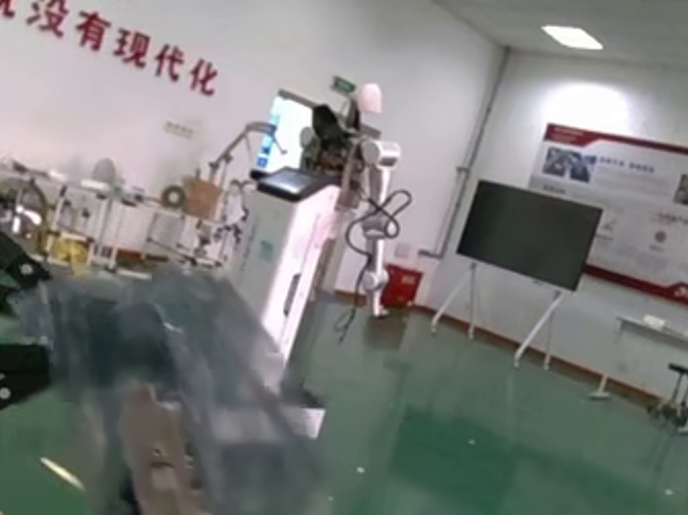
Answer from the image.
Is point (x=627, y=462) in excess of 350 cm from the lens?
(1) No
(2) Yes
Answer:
2
